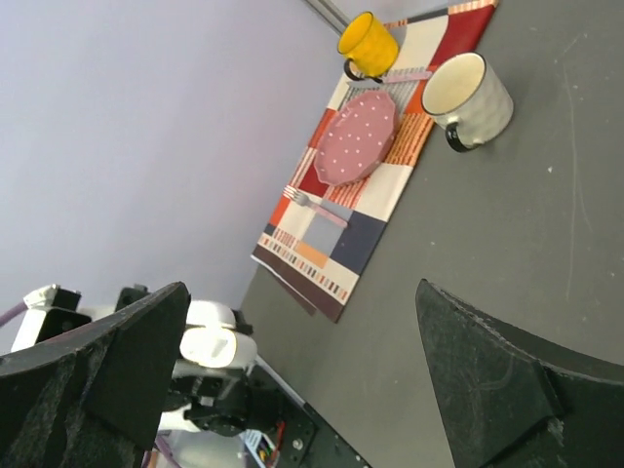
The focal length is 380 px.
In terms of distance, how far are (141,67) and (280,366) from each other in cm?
58.5

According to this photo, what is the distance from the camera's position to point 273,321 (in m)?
0.718

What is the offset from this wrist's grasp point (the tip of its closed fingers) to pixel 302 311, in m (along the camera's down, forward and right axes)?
(0.109, 0.515, -0.012)

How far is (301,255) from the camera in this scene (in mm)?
720

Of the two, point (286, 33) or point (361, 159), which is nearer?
point (361, 159)

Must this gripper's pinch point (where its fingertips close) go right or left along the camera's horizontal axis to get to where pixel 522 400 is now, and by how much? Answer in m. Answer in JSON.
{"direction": "right", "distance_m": 0.047}

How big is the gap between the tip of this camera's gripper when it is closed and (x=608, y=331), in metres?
0.331

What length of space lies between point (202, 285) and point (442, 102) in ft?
1.934

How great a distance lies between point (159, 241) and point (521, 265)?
24.92 inches

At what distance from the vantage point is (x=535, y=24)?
1.689ft

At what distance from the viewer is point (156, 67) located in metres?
0.695

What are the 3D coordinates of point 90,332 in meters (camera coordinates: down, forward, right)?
(0.023, 0.092, -0.054)

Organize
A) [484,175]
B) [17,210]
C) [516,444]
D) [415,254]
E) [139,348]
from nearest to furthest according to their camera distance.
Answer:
[516,444] < [139,348] < [484,175] < [415,254] < [17,210]

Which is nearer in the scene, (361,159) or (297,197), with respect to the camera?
(361,159)

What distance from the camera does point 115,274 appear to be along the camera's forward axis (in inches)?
28.53

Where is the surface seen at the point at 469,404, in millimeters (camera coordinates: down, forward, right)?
(44, 101, 42)

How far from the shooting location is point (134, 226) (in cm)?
72.7

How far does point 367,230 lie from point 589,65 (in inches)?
13.66

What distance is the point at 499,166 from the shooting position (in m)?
0.478

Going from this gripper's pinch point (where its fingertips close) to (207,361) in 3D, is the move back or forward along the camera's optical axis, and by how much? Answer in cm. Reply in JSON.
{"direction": "forward", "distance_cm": 9.4}

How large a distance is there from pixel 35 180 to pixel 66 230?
95mm

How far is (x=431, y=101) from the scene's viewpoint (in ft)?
1.641

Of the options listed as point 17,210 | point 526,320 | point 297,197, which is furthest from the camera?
point 297,197

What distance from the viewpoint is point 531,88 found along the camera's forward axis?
48.3 centimetres

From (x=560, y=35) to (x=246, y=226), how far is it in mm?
636

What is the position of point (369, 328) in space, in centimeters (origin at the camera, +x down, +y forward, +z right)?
(12.8, 54.0, 8.1)

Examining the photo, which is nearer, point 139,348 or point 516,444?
point 516,444
